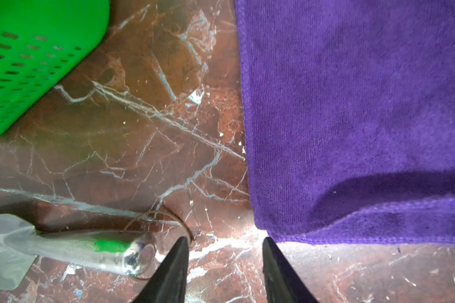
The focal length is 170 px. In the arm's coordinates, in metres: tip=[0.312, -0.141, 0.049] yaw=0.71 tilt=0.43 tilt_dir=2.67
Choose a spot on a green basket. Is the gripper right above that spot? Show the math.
Green basket: pixel (40, 35)
Where the gripper would land: (233, 215)
Gap right in the image ≈ -0.106 m
Gap up in the image ≈ 0.113 m
Image right, in the arm's axes = (cos(yaw), sin(yaw)) = (cos(0.71), sin(0.71)) = (0.758, 0.652)
Image up, in the arm's axes = (-sin(yaw), cos(yaw)) = (-0.652, 0.758)
Move = gap right × image right + gap up × image up = -0.106 × (0.758, 0.652) + 0.113 × (-0.652, 0.758) = (-0.154, 0.017) m
Target = tip + move = (0.312, -0.141) + (-0.154, 0.017) = (0.158, -0.124) m
Length of the move = √((-0.154)² + 0.017²) = 0.155 m
Lined up (within 0.02 m)? 0.155 ≥ 0.02, so no
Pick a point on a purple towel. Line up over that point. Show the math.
Purple towel: pixel (355, 74)
Where the gripper would land: (233, 215)
Gap right in the image ≈ 0.080 m
Gap up in the image ≈ 0.095 m
Image right, in the arm's axes = (cos(yaw), sin(yaw)) = (cos(0.71), sin(0.71)) = (0.758, 0.652)
Image up, in the arm's axes = (-sin(yaw), cos(yaw)) = (-0.652, 0.758)
Move = gap right × image right + gap up × image up = 0.080 × (0.758, 0.652) + 0.095 × (-0.652, 0.758) = (-0.001, 0.124) m
Target = tip + move = (0.312, -0.141) + (-0.001, 0.124) = (0.311, -0.017) m
Length of the move = √((-0.001)² + 0.124²) = 0.124 m
Lined up to begin with (within 0.02 m)? 0.124 ≥ 0.02, so no
